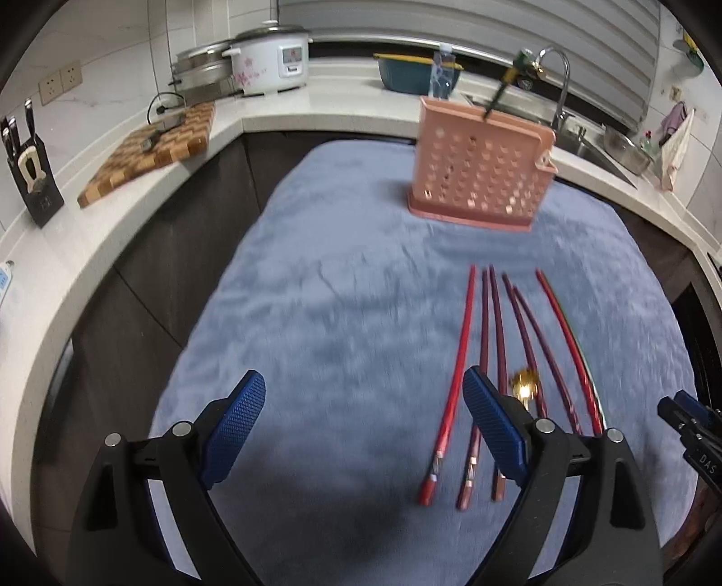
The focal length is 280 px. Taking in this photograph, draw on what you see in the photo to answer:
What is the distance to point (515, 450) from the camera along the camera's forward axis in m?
0.06

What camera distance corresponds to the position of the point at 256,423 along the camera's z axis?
176 millimetres

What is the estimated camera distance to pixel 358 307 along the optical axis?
0.812ft

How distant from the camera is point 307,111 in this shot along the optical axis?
49.3 cm

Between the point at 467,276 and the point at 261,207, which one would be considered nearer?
the point at 467,276

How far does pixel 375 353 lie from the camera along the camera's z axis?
220 millimetres

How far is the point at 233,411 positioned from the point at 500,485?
188 mm

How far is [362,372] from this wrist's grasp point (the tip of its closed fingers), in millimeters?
83

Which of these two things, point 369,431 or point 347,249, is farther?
point 347,249

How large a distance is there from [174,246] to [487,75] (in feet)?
4.00

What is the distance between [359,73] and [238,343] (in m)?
1.06

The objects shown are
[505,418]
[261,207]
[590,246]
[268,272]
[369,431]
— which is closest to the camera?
[505,418]

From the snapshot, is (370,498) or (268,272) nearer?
(370,498)

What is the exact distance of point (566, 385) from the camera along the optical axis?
0.649 ft

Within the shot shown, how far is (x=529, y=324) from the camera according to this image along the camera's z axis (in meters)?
0.24

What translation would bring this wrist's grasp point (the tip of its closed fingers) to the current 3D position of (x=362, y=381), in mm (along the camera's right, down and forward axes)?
(1, 33, 73)

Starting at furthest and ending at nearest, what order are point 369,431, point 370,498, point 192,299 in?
1. point 192,299
2. point 369,431
3. point 370,498

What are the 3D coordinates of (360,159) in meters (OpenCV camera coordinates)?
(-0.002, -0.232, 0.444)

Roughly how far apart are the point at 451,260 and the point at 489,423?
22.6cm

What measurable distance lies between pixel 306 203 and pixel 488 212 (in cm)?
23.8

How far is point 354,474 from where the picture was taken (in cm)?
16.0

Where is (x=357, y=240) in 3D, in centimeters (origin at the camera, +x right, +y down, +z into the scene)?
(-0.5, -5.8, 30.4)

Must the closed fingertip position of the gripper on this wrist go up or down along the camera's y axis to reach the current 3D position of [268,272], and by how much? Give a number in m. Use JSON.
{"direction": "up", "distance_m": 0.055}

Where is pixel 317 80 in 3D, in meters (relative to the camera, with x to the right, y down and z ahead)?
(-0.157, -0.756, 0.770)

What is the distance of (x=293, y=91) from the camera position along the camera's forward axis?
2.125ft

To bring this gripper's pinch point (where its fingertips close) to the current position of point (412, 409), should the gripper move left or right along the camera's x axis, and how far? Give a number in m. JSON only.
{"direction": "right", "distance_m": 0.038}

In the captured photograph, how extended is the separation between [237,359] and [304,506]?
0.13 metres
